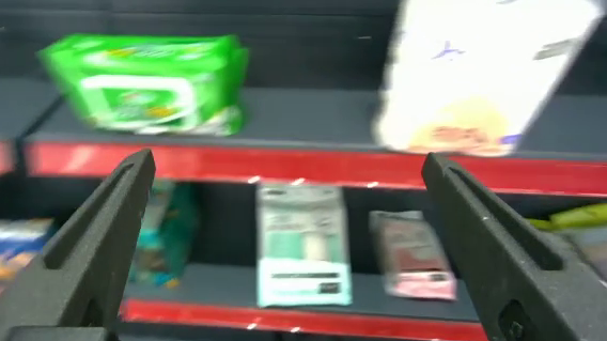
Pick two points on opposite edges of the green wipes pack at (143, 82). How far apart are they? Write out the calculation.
Actual size ≈ 10.8 cm
Endpoints: (143, 133), (144, 36)
Size in pixels = √((144 - 143)² + (133 - 36)²) = 97 px
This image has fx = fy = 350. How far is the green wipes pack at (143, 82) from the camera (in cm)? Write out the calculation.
Depth = focal length · actual size / size in pixels = 350 · 10.8 / 97 = 39.0 cm
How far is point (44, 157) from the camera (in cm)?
42.3
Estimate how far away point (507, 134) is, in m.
0.362
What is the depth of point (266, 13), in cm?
58.4
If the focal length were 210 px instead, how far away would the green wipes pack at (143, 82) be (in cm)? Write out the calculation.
Depth = focal length · actual size / size in pixels = 210 · 10.8 / 97 = 23.4 cm
